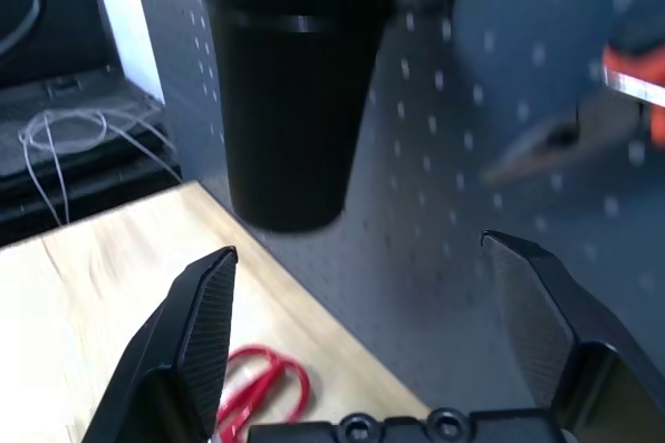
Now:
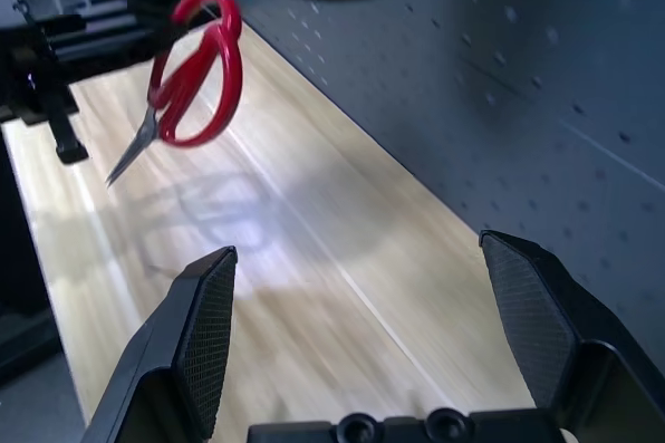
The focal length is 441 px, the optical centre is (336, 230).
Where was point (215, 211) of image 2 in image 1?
hidden
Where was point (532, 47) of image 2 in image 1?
[434, 252]
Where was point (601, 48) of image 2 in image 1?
[479, 261]
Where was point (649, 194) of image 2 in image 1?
hidden
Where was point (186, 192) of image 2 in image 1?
hidden
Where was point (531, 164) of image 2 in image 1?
[443, 335]
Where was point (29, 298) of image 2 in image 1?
out of view
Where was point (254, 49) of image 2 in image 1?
[212, 214]
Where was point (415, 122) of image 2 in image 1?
[351, 291]
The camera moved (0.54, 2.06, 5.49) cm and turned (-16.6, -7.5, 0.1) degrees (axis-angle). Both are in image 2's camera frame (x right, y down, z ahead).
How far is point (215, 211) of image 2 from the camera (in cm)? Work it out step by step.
Match in image 1: hidden, so can't triangulate
Estimated depth ≈ 34.9 cm
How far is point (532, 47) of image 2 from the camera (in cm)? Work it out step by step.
Match in image 1: (434, 252)
Lens distortion: small
Corrected for the turn = (434, 252) rotated by (16.6, 7.5, -0.1) degrees = (501, 120)
Shift in y = 120 − 47 = 73 px
Pixels from centre = 120 − 230 = -110 px
Depth = (focal length × move down − pixels from centre × move ahead) / shift = (441 × 2.06 − (-110) × 5.49) / 73 = (908.46 − (-603.9)) / 73 = 1512.36 / 73 = 20.7 cm
